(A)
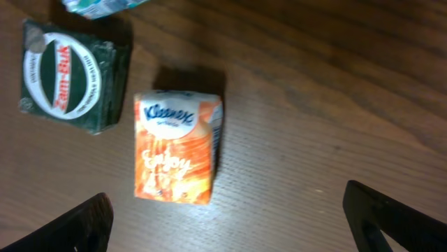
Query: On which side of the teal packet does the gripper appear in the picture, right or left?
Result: right
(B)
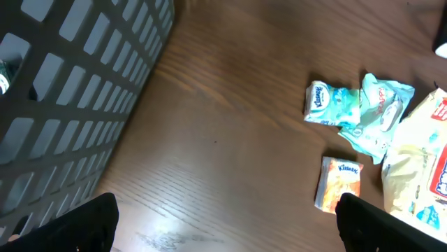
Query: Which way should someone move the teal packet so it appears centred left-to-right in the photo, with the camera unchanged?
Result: left
